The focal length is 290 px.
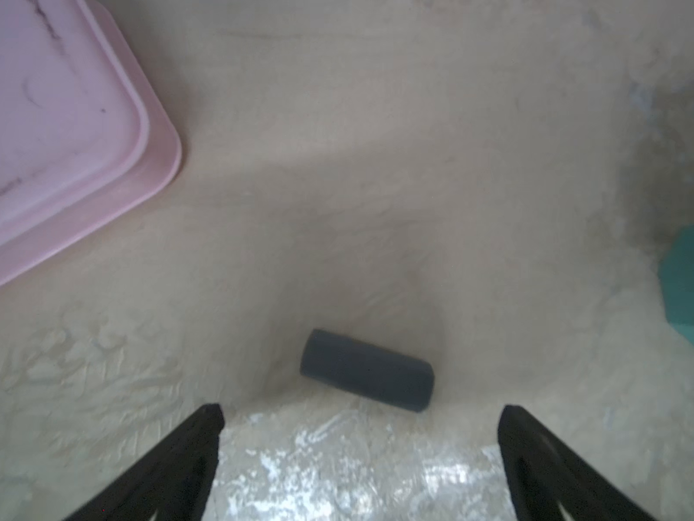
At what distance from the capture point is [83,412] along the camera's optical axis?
125 mm

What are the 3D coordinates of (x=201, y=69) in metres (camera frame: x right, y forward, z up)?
(-0.065, 0.135, 0.080)

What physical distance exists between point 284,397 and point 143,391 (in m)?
0.058

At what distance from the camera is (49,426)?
0.124m

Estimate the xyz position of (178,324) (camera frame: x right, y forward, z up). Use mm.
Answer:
(-70, 127, -25)

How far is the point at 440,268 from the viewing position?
0.427 ft

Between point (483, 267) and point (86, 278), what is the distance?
0.171 m

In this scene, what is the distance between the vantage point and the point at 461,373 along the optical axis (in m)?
0.127

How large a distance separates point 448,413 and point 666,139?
0.539 feet

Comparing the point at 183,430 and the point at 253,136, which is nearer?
the point at 183,430

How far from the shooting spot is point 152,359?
0.414ft

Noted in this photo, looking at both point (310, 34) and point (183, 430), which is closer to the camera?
point (183, 430)

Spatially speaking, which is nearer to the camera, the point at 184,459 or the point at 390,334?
the point at 184,459

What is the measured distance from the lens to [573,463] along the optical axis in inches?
2.63

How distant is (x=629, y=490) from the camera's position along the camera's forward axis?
0.125 meters

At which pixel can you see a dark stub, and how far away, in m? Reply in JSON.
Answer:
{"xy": [365, 376], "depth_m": 0.119}

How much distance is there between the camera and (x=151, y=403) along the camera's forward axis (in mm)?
125

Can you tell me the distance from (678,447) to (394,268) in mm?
151
